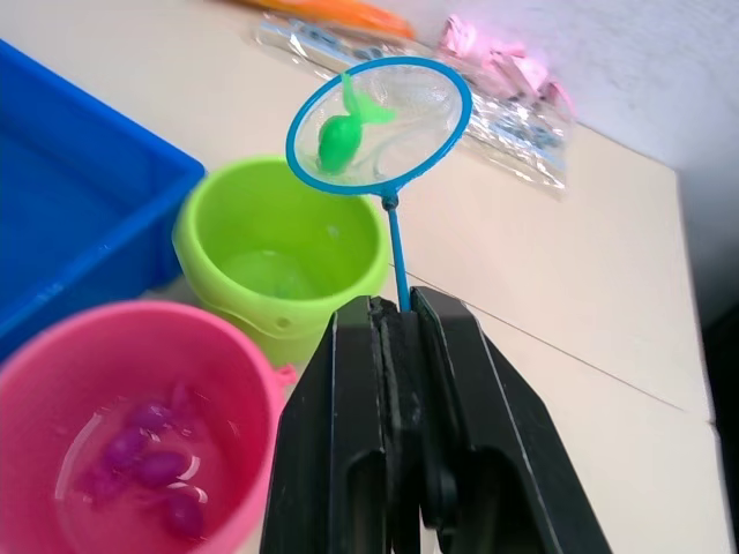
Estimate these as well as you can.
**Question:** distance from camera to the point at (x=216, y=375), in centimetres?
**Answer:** 21.1 cm.

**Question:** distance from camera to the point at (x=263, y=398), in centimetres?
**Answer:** 18.8 cm.

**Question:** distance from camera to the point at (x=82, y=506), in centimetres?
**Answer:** 19.9 cm.

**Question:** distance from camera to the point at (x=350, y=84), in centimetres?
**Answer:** 17.3 cm.

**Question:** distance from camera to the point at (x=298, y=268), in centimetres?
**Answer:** 30.4 cm.

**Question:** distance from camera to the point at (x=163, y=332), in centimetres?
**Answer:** 20.3 cm.

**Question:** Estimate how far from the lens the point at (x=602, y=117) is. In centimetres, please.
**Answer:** 58.9 cm.

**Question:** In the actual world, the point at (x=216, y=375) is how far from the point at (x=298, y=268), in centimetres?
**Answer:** 10.9 cm.

